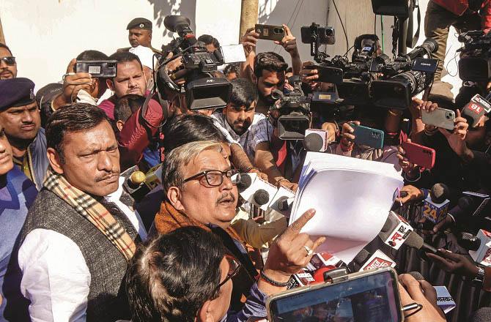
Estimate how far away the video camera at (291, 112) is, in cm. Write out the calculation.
Opposite edges: (293, 75), (297, 140)
Real span ≈ 39.1 cm
Apparent span = √((297 - 293)² + (140 - 75)²) = 65 px
Focal length ≈ 520 px
Distance = focal length · real span / apparent span = 520 · 39.1 / 65 = 312.8 cm
